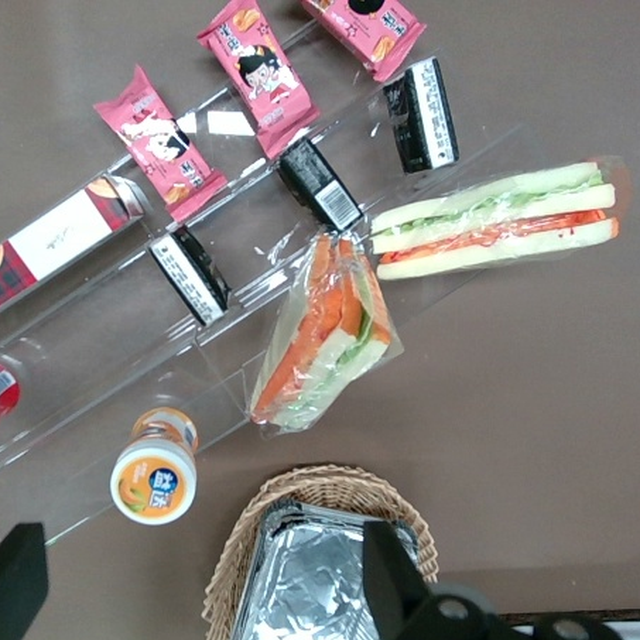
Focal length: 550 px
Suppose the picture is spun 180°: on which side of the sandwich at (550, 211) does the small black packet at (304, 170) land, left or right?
Right.
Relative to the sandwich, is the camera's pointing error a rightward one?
No.
